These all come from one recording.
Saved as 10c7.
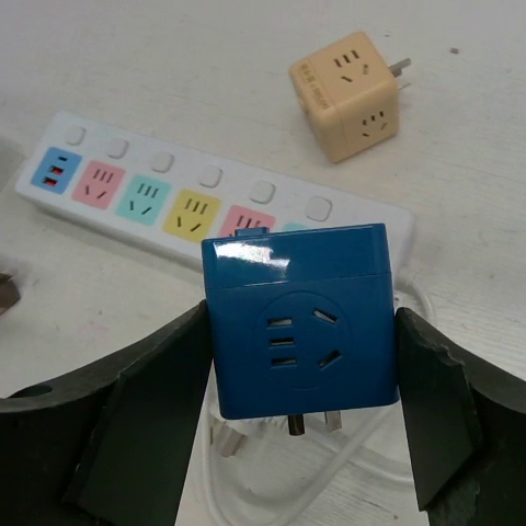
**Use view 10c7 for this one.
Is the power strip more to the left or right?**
left

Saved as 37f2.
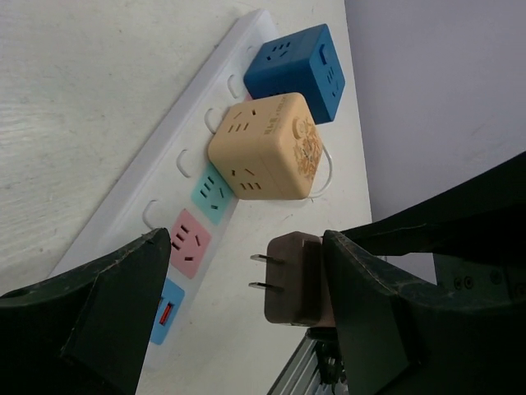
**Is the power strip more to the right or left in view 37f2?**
left

